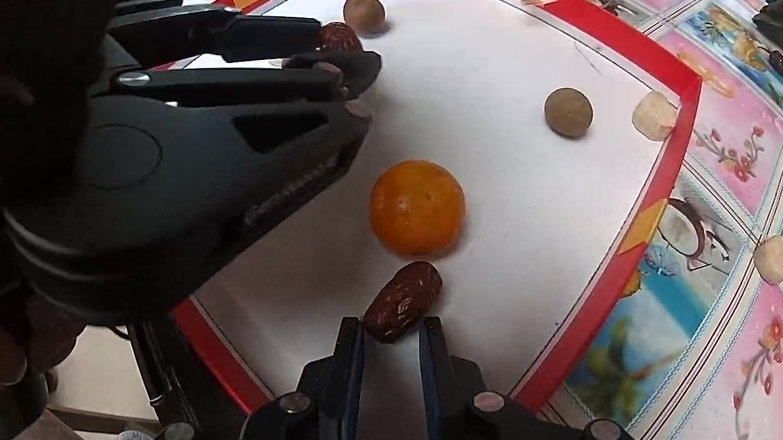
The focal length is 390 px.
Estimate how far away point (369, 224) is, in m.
0.135
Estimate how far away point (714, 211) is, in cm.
14.7
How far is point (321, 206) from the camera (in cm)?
15.3
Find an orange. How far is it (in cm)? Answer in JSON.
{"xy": [417, 200], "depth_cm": 12.3}
